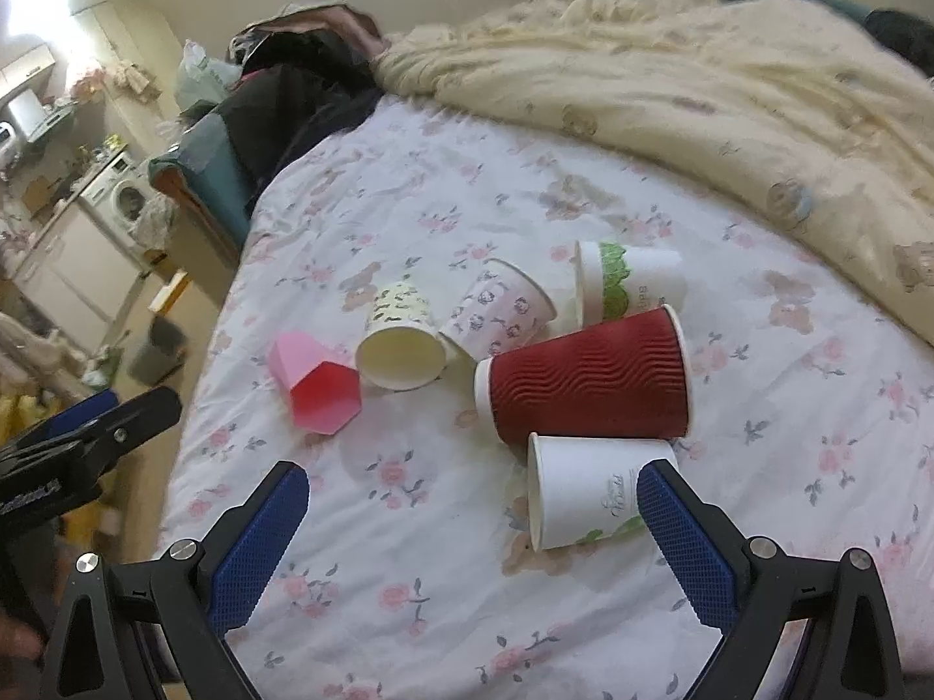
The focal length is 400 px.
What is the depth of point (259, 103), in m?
0.633
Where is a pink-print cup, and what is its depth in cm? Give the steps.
Position in the image: (504, 309)
Edge pixels: (468, 356), (529, 277)
Size in the image = √((529 − 468)² + (356 − 277)²) = 100 px
Actual size ≈ 7.2 cm
Distance = focal length × actual size ÷ size in the image = 400 × 7.2 ÷ 100 = 28.8 cm
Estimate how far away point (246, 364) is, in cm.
38.6
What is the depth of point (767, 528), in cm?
18.0
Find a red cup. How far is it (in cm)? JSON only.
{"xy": [609, 379], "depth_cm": 21.7}
